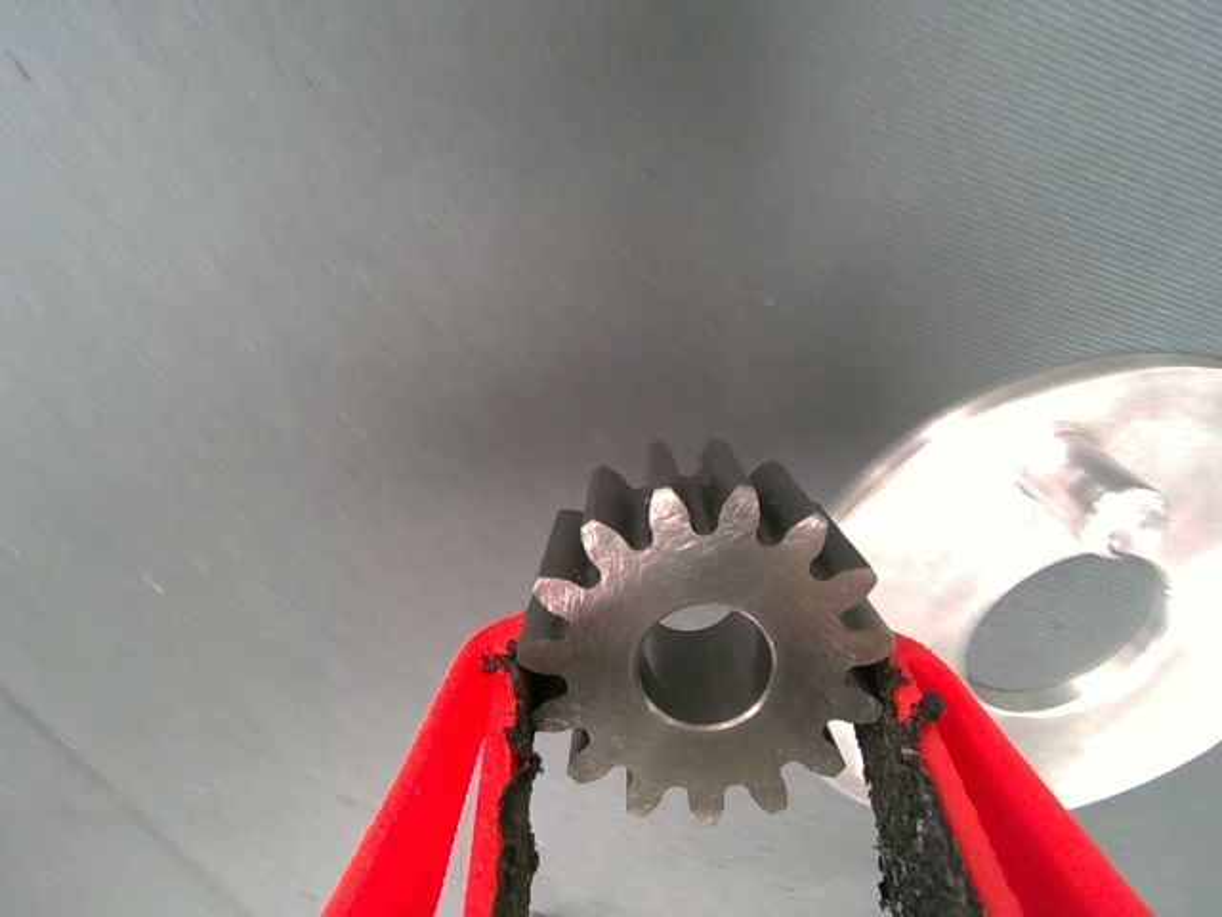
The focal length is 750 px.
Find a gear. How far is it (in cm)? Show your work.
Location: (707, 707)
Edges: (660, 802), (764, 464)
Apparent span = sqrt((764 - 660)**2 + (802 - 464)**2) = 354 px
Actual span ~ 4.2 cm
Distance = focal length * actual span / apparent span = 750 * 4.2 / 354 = 8.9 cm
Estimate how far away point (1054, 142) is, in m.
0.121
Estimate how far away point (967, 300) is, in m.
0.133
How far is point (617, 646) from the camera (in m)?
0.080
